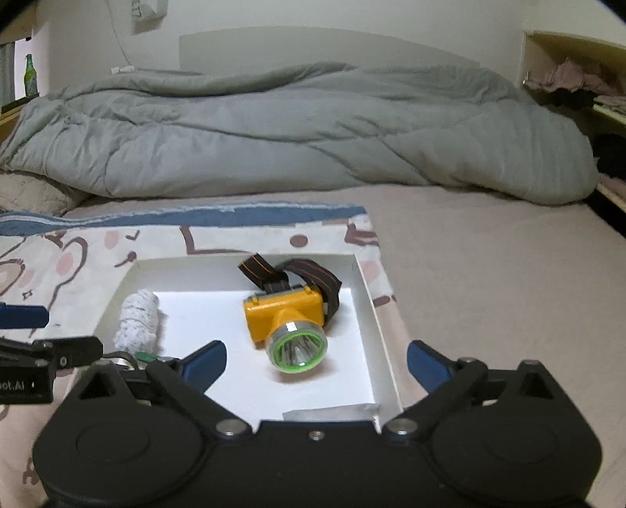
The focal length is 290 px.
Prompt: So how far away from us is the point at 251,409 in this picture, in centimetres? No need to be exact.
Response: 23 centimetres, roughly.

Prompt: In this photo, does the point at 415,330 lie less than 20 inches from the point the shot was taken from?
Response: Yes.

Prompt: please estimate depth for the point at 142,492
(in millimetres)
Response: Roughly 32 millimetres from the viewpoint.

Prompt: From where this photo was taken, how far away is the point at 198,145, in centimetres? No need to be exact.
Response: Roughly 53 centimetres from the viewpoint.

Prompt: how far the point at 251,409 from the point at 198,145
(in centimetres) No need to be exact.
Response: That's roughly 53 centimetres.

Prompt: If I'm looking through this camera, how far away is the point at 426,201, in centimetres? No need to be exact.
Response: Roughly 57 centimetres from the viewpoint.

